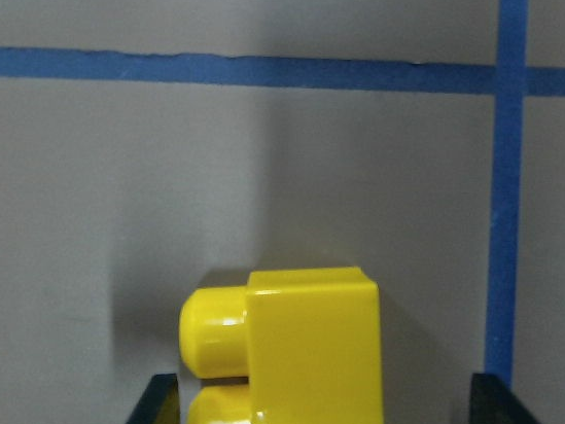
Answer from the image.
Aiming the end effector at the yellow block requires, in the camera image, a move up.
